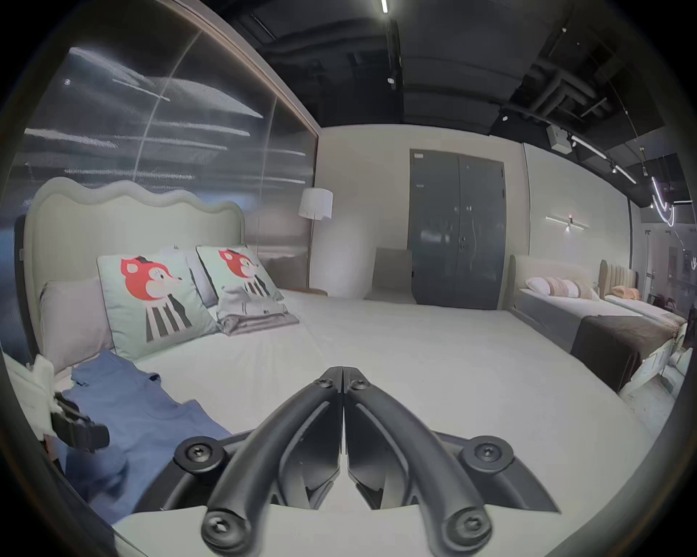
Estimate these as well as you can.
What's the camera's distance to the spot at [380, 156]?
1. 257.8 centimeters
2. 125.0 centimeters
1.
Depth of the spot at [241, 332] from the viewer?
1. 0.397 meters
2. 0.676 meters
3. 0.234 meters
2.
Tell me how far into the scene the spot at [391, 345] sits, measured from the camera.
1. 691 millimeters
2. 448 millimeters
1.
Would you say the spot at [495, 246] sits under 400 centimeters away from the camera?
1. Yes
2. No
1.
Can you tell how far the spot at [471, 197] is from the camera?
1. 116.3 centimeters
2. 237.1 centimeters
2.
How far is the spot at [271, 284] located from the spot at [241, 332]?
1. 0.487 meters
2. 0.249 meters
1.
